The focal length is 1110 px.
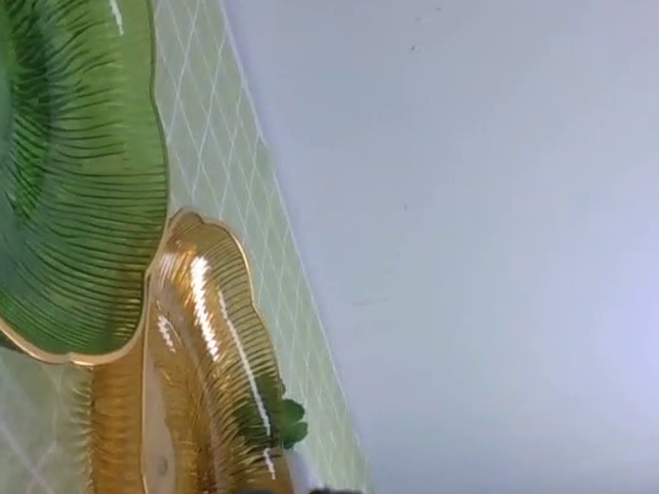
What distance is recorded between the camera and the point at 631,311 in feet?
3.29

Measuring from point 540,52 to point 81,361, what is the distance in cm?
55.9

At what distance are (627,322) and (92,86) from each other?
665 mm

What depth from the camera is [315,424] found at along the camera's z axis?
0.99 metres

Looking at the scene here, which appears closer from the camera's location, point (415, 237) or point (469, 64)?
point (469, 64)

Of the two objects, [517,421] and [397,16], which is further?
[517,421]

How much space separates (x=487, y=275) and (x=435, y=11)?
0.27 m

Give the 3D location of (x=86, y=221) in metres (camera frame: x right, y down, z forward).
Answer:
(-0.098, -0.010, 0.446)

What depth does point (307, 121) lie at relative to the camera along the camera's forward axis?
0.91 m

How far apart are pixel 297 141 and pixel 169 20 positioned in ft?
0.85

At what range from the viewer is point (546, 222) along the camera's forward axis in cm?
95.1

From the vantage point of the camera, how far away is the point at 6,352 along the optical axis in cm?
39.3

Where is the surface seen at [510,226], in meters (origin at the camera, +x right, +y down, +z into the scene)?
(0.154, -0.018, 0.958)

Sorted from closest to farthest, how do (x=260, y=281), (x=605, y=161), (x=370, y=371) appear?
(x=260, y=281) → (x=605, y=161) → (x=370, y=371)

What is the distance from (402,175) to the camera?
3.071ft

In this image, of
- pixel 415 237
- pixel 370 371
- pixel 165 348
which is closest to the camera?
pixel 165 348

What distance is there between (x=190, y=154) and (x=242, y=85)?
201 mm

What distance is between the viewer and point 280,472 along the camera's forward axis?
2.181 feet

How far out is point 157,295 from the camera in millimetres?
541

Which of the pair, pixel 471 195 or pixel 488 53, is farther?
pixel 471 195

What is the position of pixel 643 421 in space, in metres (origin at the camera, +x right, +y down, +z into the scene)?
(0.305, 0.171, 1.094)

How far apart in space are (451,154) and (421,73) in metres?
0.08

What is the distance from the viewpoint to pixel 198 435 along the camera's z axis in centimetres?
61.1
